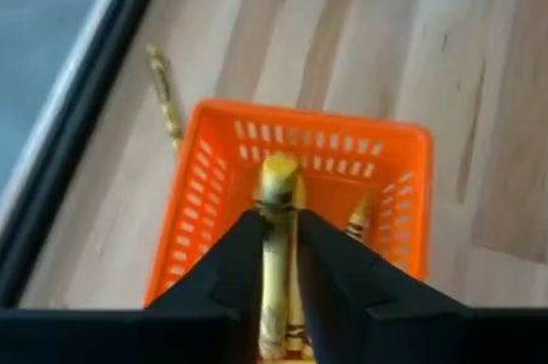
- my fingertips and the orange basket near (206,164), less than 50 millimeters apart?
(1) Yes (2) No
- (2)
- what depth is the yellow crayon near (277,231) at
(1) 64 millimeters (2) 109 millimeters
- (2)
